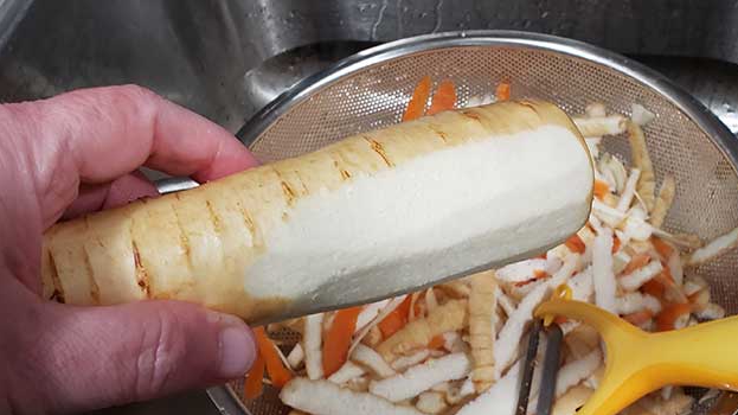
How far is the parsnip at x=340, y=219 from me, looking through this camera, in millimetres?
361 mm.

Tell me the distance from the viewpoint to the point at x=39, y=394. Give it in millimetres.
322 mm.

Range to the point at x=704, y=281, in millimetres?
518 mm.

What's the range from the camera to the point at x=459, y=182, in millimetres?
369 mm.

Tell me the distance from the viewpoint to the point at x=610, y=76. Give it in millimetres.
541 mm.

